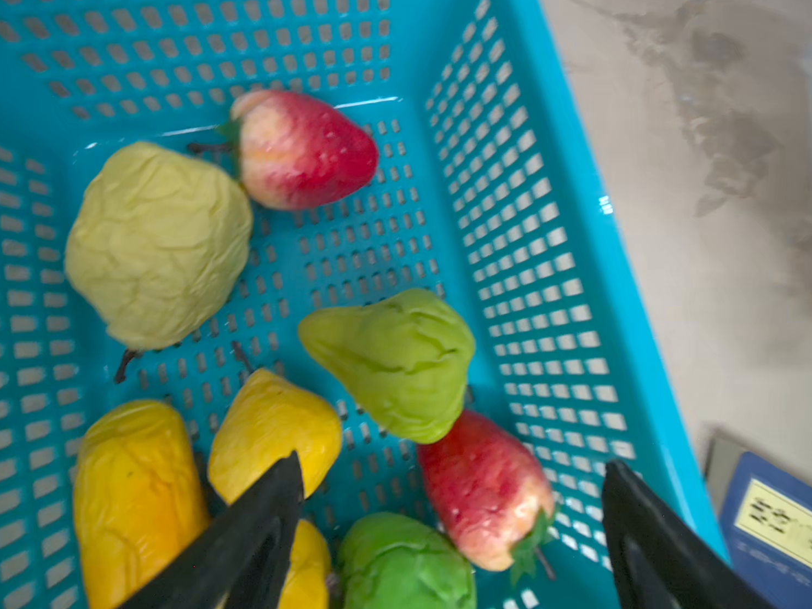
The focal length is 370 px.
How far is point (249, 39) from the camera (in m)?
0.18
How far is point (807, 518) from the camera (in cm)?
23.7
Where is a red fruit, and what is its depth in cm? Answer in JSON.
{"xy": [488, 487], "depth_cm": 17.6}
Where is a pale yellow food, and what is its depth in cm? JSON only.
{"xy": [162, 227], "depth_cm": 14.5}
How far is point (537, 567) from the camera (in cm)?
20.5
